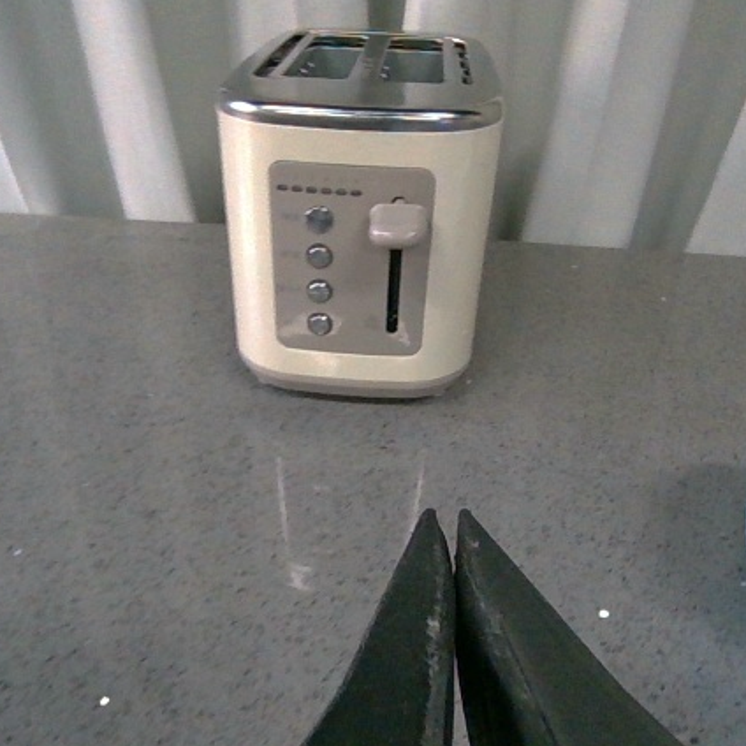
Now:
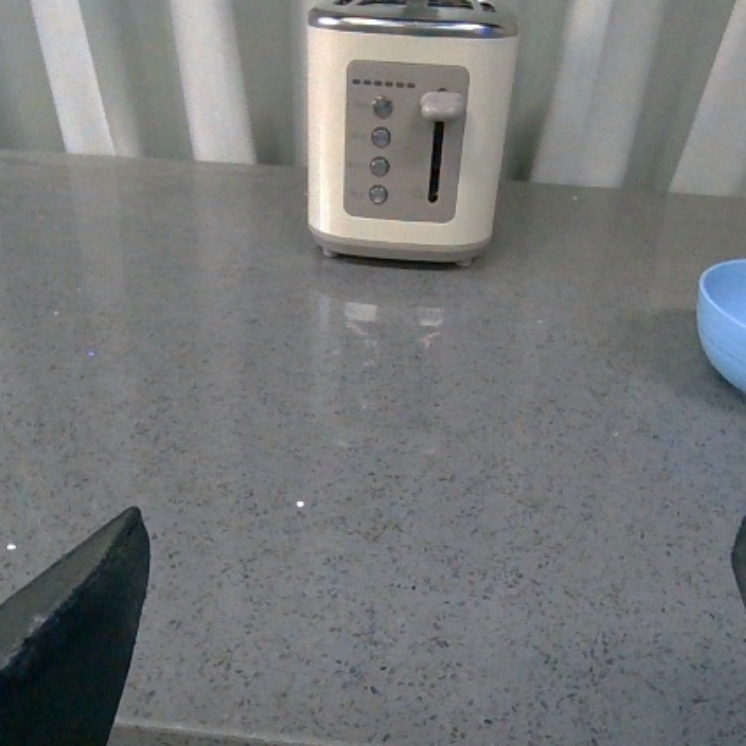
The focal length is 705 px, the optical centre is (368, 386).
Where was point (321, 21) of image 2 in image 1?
[235, 107]
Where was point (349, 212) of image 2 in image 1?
[283, 343]
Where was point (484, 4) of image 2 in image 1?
[460, 50]
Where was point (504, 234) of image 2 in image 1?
[487, 334]
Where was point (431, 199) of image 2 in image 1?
[390, 330]
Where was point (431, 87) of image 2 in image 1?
[384, 196]
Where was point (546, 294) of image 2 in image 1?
[540, 442]
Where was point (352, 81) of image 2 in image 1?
[278, 188]
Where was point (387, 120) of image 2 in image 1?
[327, 235]
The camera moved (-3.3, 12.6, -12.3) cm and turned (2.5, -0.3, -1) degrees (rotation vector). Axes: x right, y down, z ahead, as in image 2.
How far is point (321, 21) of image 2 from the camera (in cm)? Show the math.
In image 1: (235, 107)
Lens distortion: small
With the camera's turn undone = (235, 107) rotated by (-2.5, 0.3, 1) degrees = (245, 140)
Shift in y = 140 - 21 = 119 px
Pixels from centre = 140 - 386 = -246 px
Depth = (focal length * move down - pixels from centre * move ahead) / shift = (705 * 12.6 - (-246) * (-12.3)) / 119 = (8883 - 3025.8) / 119 = 5857.2 / 119 = 49.2 cm
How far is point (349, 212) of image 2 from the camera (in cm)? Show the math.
In image 1: (283, 343)
Lens distortion: small
With the camera's turn undone = (283, 343) rotated by (-2.5, 0.3, 1) degrees = (287, 372)
Shift in y = 372 - 212 = 160 px
Pixels from centre = 372 - 386 = -14 px
Depth = (focal length * move down - pixels from centre * move ahead) / shift = (705 * 12.6 - (-14) * (-12.3)) / 160 = (8883 - 172.2) / 160 = 8710.8 / 160 = 54.4 cm
